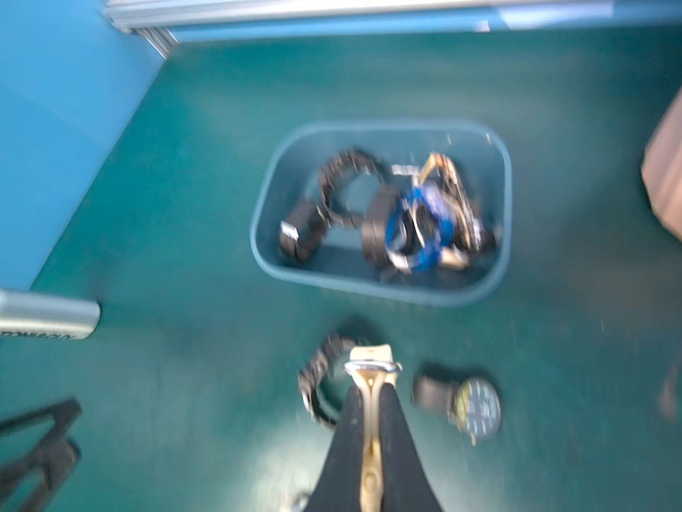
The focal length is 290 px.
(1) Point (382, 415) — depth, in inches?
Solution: About 3.3 inches from the camera.
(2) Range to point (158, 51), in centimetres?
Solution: Maybe 59.2 centimetres.
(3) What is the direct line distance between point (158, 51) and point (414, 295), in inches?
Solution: Best guess: 27.2 inches.
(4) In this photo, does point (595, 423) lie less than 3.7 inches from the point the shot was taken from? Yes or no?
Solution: no
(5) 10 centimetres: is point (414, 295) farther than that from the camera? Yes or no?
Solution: yes
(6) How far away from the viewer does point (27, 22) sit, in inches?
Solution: It's about 17.3 inches away.
